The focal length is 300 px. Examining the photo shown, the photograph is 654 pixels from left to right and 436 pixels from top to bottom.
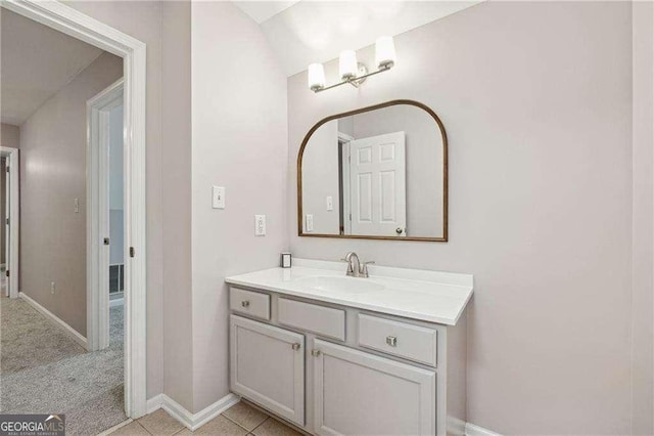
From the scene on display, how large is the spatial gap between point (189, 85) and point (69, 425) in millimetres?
1872

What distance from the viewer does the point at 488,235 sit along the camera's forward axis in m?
1.46

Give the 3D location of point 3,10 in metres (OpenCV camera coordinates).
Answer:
(-2.07, -1.32, 1.94)

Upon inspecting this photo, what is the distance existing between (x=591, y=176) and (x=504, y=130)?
0.39 m

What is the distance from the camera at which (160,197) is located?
1.74 meters

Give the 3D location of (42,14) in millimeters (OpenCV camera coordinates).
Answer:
(-1271, -906, 1354)

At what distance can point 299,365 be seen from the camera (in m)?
1.46

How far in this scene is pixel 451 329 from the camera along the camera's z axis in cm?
115

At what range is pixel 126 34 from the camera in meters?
1.60

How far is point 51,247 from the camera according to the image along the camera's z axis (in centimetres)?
312

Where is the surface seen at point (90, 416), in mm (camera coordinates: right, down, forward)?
(-1286, 1075, 1648)

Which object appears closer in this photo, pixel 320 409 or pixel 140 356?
pixel 320 409

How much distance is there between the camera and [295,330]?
149 centimetres

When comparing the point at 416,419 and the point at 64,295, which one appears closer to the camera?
the point at 416,419

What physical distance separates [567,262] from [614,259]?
0.15 meters

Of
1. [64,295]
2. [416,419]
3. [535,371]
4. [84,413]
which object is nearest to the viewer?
[416,419]

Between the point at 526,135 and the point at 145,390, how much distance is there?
235 cm

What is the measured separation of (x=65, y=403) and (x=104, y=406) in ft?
0.82

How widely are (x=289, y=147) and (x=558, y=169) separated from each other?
158cm

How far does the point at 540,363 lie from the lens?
1.34m

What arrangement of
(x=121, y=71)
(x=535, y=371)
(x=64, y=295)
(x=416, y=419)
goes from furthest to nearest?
(x=64, y=295) → (x=121, y=71) → (x=535, y=371) → (x=416, y=419)

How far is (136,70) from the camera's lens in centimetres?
164

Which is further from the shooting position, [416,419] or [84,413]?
[84,413]
